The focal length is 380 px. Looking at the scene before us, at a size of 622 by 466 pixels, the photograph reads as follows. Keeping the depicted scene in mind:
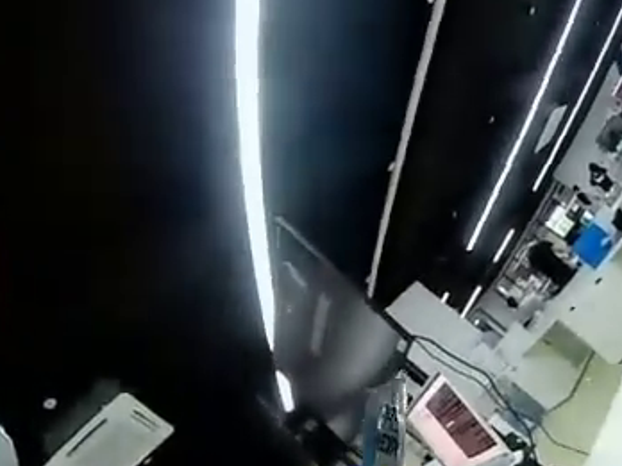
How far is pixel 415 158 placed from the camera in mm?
3532

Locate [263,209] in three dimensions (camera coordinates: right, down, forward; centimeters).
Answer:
(-28.5, -14.3, 225.9)

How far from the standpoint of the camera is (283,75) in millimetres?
2212

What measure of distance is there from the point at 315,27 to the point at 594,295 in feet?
8.793

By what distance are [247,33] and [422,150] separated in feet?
7.958

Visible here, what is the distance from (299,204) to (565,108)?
458.7 cm

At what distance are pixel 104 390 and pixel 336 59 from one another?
2906 millimetres

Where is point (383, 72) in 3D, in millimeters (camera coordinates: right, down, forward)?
(471, -1225, 2633)

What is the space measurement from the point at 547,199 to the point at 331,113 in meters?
4.374

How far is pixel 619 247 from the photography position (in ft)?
6.354

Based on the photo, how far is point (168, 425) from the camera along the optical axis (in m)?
2.768

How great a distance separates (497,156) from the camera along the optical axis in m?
4.455

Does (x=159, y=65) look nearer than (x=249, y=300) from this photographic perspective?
Yes

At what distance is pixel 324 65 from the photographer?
2.328 m

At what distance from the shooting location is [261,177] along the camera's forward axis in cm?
210.7

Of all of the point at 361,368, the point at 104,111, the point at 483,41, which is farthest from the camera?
the point at 483,41

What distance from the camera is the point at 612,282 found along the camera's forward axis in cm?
202.3

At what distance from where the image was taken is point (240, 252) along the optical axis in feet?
9.204

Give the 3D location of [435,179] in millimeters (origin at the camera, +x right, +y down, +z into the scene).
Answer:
(1328, -619, 3980)

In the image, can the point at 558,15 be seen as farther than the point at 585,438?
Yes

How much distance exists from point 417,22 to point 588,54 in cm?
380.5

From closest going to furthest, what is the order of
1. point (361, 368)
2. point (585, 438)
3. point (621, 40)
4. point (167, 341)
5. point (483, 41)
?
point (361, 368), point (585, 438), point (167, 341), point (483, 41), point (621, 40)

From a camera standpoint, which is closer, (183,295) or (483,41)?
(183,295)
